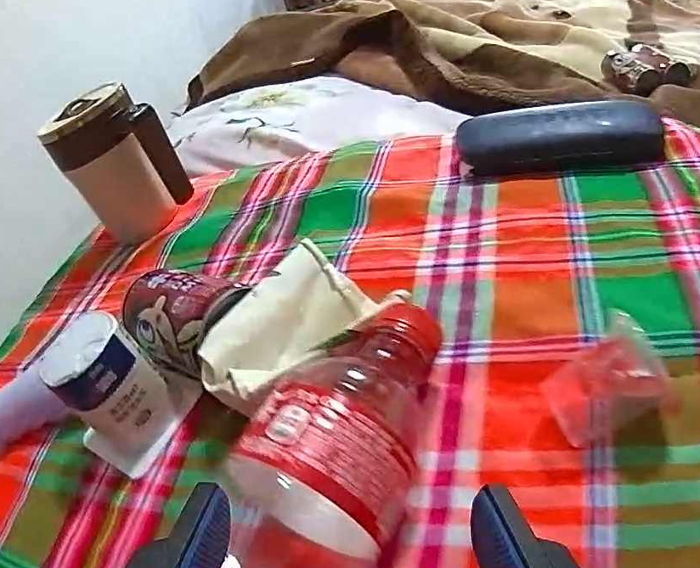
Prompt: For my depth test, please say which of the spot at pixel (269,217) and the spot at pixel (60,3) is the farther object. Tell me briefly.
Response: Probably the spot at pixel (60,3).

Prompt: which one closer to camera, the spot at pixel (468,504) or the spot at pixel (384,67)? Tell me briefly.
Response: Going with the spot at pixel (468,504).

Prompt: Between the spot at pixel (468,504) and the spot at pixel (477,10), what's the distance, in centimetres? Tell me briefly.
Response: Around 96.3 cm.

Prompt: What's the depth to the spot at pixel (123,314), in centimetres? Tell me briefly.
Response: About 27.1 cm from the camera.

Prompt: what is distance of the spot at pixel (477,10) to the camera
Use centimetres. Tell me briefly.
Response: It's roughly 88.8 cm from the lens.

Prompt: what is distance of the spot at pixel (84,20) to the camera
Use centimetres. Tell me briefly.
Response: Estimated at 124.4 cm.

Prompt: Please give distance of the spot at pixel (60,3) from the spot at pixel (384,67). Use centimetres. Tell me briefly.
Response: They're about 105.0 cm apart.

